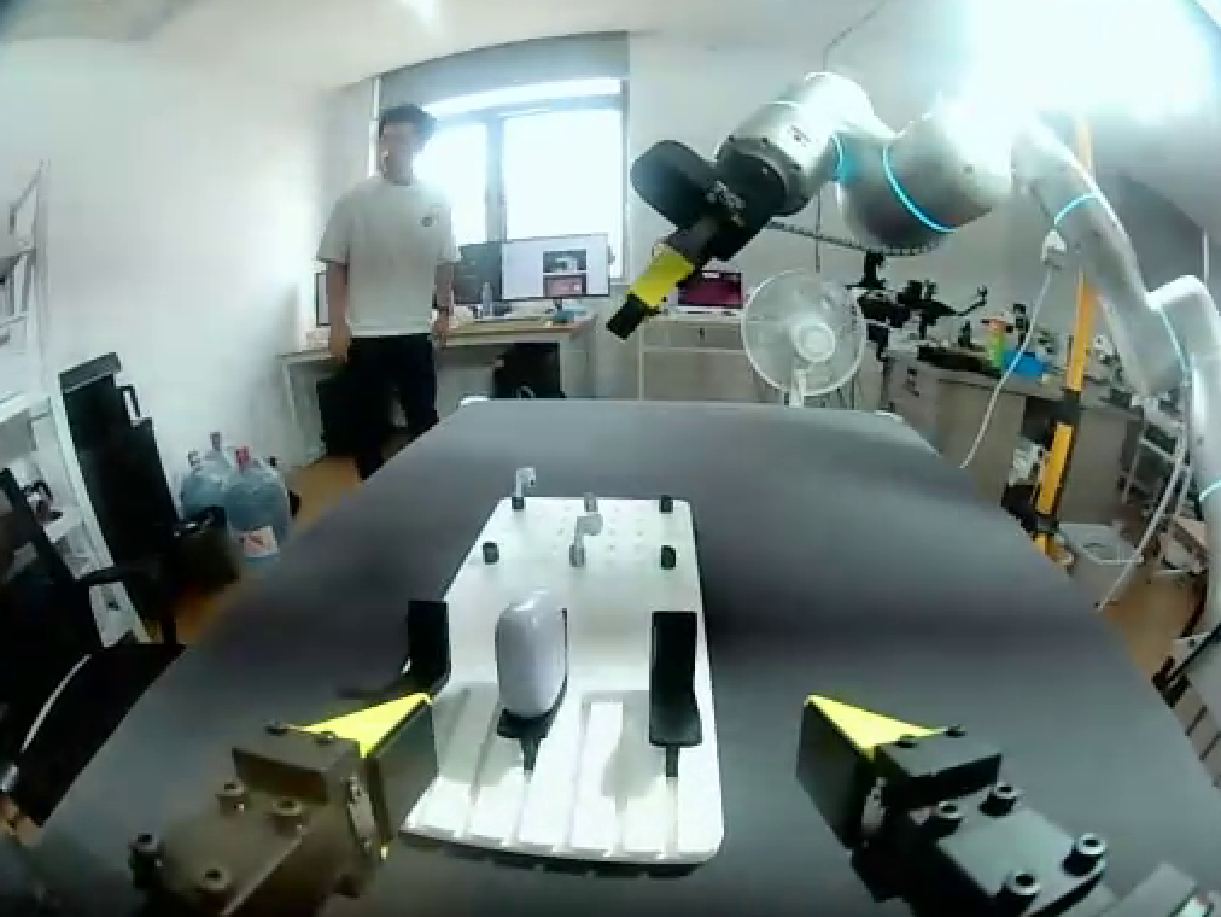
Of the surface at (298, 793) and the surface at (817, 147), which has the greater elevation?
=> surface at (817, 147)
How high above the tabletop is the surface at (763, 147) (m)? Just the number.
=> 0.310
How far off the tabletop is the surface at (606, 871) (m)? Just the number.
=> 0.000
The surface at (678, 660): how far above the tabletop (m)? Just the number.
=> 0.029
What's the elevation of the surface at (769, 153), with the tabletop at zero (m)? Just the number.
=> 0.304
